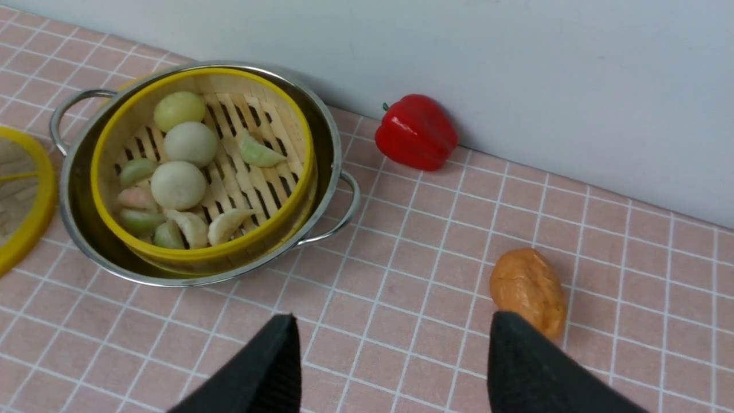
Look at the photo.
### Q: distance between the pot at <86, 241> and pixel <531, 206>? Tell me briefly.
Around 46.6 cm, point to point.

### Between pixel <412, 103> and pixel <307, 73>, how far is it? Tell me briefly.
About 14.8 cm apart.

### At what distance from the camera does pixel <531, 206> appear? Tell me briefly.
Depth: 60.2 cm.

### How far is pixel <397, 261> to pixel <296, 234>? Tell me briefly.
They're about 12.4 cm apart.

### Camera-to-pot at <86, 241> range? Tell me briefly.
The pot at <86, 241> sits about 49.4 cm away.

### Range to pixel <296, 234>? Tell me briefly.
The depth is 49.8 cm.

